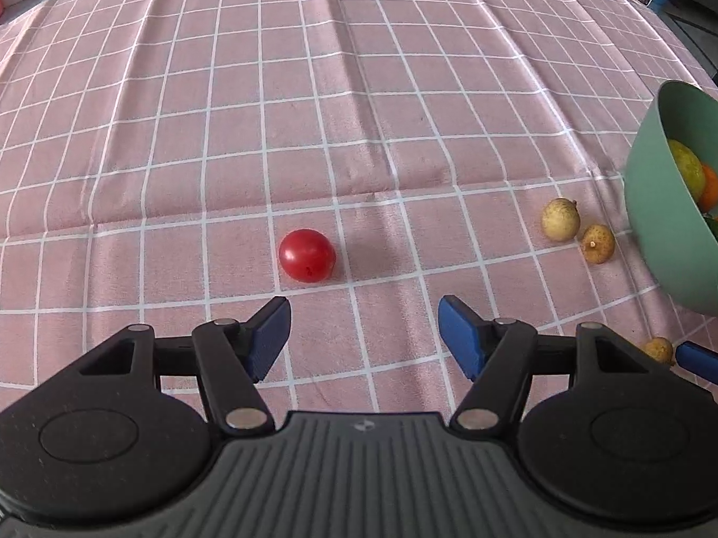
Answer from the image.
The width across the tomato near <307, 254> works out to 1 inch.
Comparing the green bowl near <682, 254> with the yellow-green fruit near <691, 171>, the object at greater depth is the yellow-green fruit.
